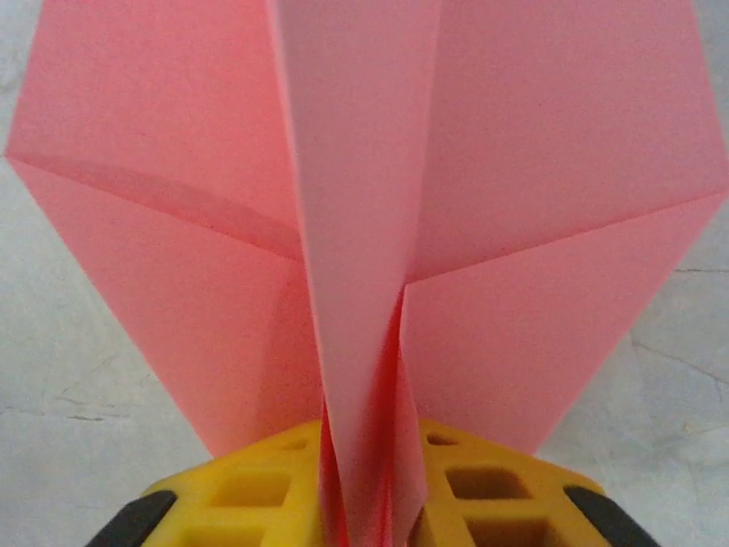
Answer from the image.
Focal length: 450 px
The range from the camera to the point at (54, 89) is 94mm.
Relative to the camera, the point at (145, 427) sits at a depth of 110mm.
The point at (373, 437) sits 82mm from the camera.
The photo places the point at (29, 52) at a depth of 93mm.
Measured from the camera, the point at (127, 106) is 92mm away.
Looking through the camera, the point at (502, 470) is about 69mm away.
